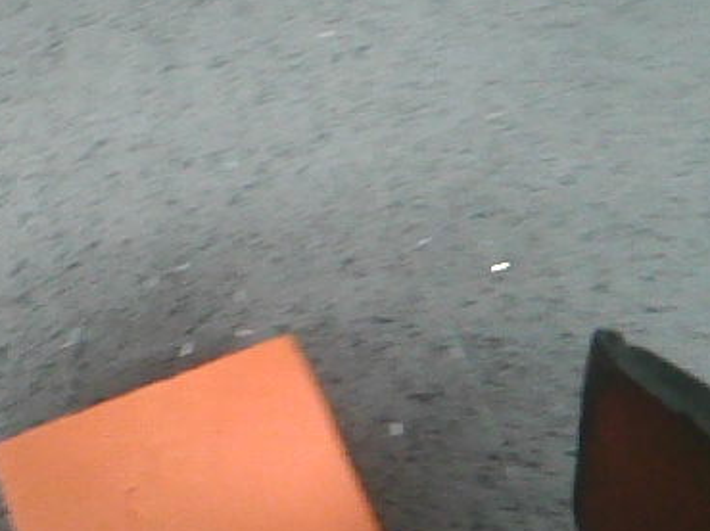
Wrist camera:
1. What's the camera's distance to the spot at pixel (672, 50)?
Approx. 31.5 centimetres
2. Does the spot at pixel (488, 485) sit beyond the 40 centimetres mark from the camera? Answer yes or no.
No
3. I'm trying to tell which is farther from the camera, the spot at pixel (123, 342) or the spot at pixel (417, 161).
The spot at pixel (417, 161)
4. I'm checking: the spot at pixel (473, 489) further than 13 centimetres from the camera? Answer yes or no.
Yes
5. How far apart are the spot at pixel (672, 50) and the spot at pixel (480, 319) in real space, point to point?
Approx. 12.2 centimetres
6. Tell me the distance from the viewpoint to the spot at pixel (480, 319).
Approx. 26.1 centimetres
